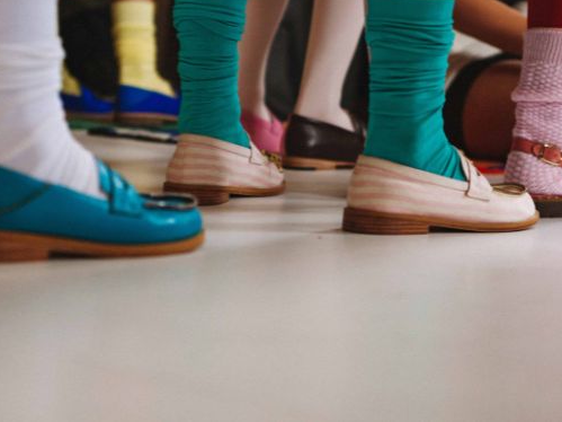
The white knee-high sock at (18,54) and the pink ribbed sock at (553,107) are 0.76 metres apart.
